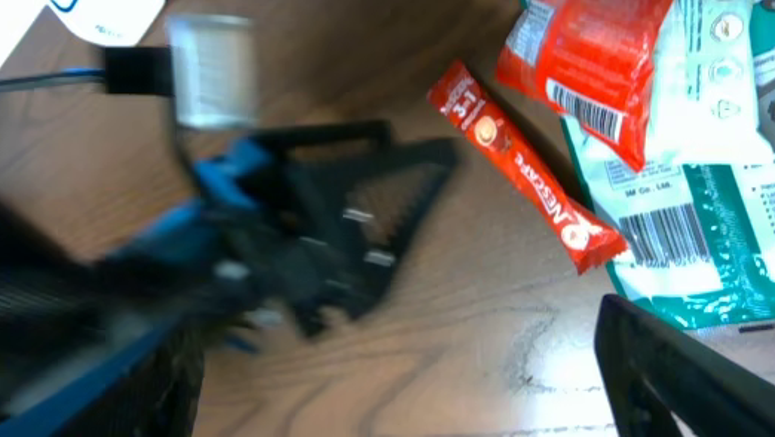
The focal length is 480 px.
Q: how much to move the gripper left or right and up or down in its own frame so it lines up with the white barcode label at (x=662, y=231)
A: Right by 14.7 cm, down by 6.6 cm.
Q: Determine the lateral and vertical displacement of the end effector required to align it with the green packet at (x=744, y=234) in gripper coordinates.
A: Right by 17.6 cm, down by 5.7 cm.
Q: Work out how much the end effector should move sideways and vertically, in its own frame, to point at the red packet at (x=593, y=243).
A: Right by 11.5 cm, down by 7.9 cm.
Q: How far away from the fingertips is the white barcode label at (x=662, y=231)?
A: 21.8 cm.
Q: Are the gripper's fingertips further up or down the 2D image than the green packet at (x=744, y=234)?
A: Down.
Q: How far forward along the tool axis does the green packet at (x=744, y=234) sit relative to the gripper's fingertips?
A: 13.0 cm.
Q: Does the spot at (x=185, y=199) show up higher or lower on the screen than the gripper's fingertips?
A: Higher.
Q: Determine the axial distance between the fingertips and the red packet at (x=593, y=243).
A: 15.7 cm.
